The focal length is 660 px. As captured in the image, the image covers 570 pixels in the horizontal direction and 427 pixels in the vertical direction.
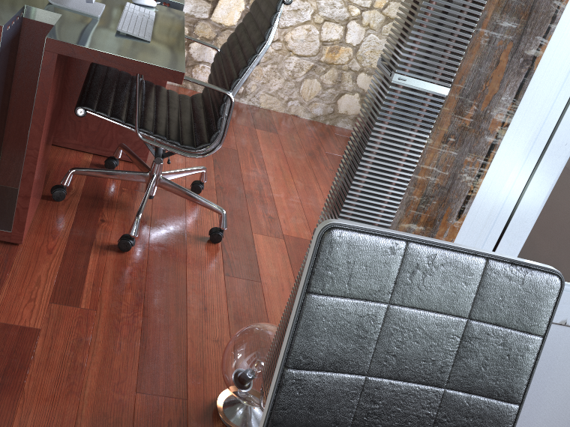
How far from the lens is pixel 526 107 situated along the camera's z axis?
128 centimetres

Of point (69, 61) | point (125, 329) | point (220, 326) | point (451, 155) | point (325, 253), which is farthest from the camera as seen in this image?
point (69, 61)

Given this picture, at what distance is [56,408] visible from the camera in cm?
171

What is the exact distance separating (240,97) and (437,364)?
338 centimetres

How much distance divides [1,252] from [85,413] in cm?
72

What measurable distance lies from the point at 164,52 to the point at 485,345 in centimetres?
148

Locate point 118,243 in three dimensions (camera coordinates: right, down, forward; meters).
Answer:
(-0.60, 0.11, 2.39)

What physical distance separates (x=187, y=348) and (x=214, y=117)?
33.3 inches

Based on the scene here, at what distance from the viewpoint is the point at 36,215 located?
95.6 inches

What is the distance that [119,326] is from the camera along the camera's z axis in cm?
205

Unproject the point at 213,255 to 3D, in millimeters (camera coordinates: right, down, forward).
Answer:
(-276, 159, 2574)

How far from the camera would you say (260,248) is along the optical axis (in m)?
2.73

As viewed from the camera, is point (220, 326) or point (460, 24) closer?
point (460, 24)

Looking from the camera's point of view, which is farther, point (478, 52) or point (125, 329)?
point (125, 329)

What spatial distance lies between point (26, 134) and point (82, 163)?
1.75 feet

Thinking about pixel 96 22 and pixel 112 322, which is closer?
pixel 112 322

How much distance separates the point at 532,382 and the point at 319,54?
2.95 metres

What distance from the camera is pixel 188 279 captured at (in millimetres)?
2384

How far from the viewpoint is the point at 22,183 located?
6.99ft

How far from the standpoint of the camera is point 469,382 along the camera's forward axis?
3.65ft

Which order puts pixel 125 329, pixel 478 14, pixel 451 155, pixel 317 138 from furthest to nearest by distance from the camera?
1. pixel 317 138
2. pixel 125 329
3. pixel 451 155
4. pixel 478 14

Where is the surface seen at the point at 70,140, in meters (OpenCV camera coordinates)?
(-0.96, -0.33, 2.94)

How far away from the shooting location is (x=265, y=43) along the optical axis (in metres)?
2.23
